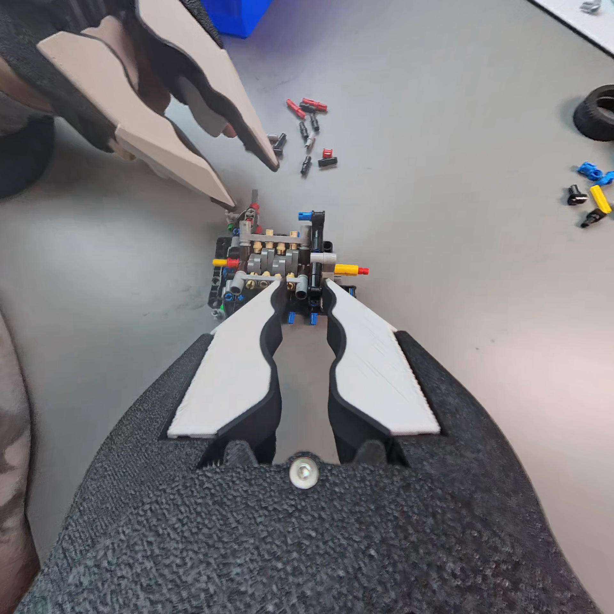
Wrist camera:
> Measure how far point x=613, y=438 and the black upright beam at pixel x=318, y=232 are from each other.
22.3 cm
> I want to know how far the black upright beam at pixel x=318, y=232 is from the camera.
15.8 cm
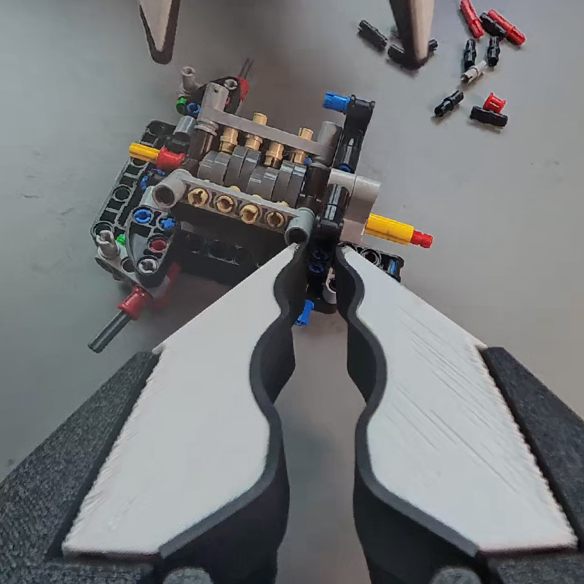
> Measure how far the yellow pin at pixel x=389, y=228 and point x=526, y=166 are from each other.
9.6 cm
> I want to know how far the yellow pin at pixel x=389, y=228 is from the camera.
16.4 cm
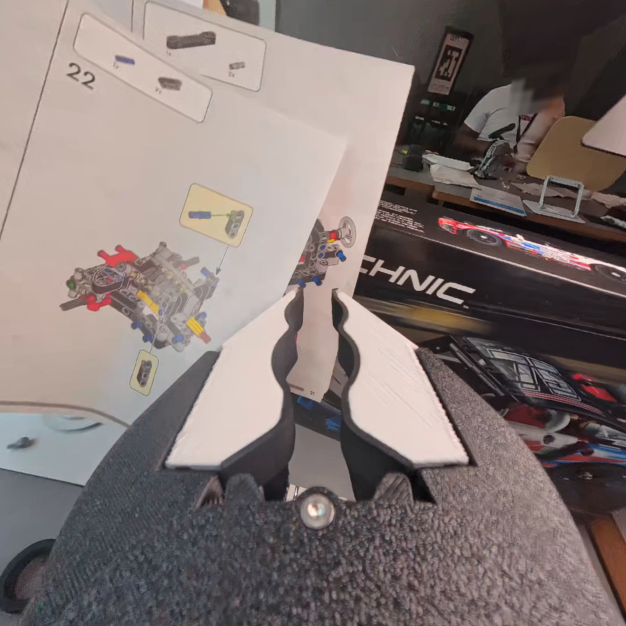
> Measure how far point x=276, y=188 and the black set box at pixel x=501, y=293 are from each other.
14.4 cm
> I want to know how far point x=307, y=313 is from the camera.
17.9 cm
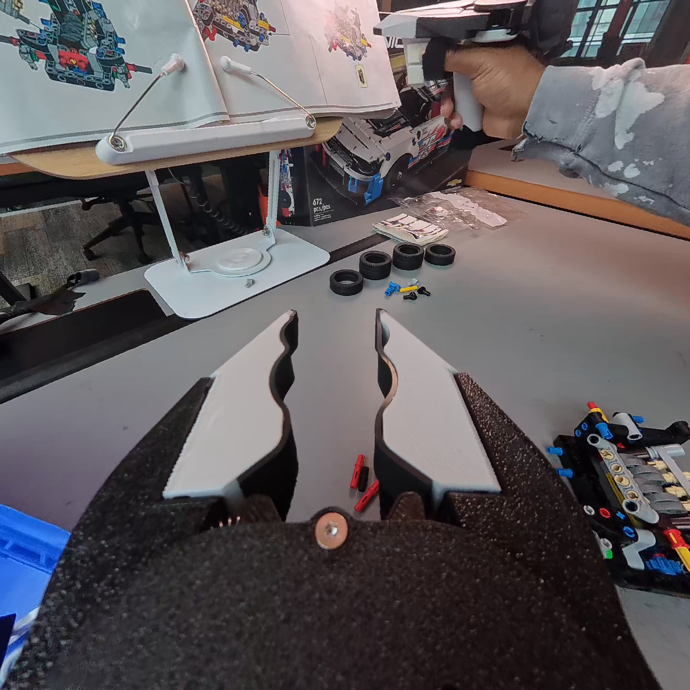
> Measure how far the grey table at pixel x=523, y=336 and the sticker sheet at pixel x=410, y=227 are from each other.
27.9 cm
> I want to know how far the white book stand at pixel x=239, y=276 is from the camera.
39.2 cm
